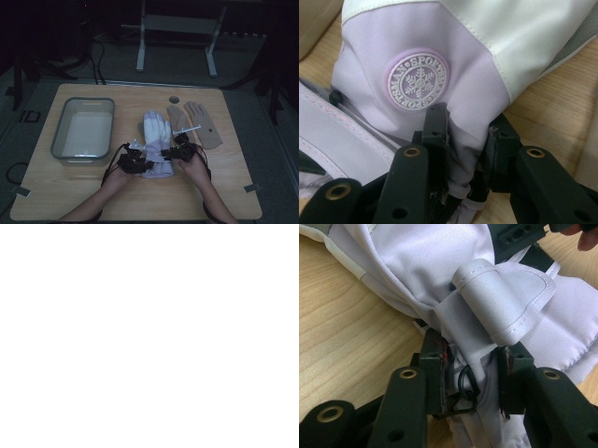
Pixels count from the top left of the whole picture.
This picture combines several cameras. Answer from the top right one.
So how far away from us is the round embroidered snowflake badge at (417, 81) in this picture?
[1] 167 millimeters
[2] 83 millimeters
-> 2
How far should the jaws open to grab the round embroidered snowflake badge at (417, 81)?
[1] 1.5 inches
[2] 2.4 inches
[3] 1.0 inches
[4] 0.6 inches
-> 3
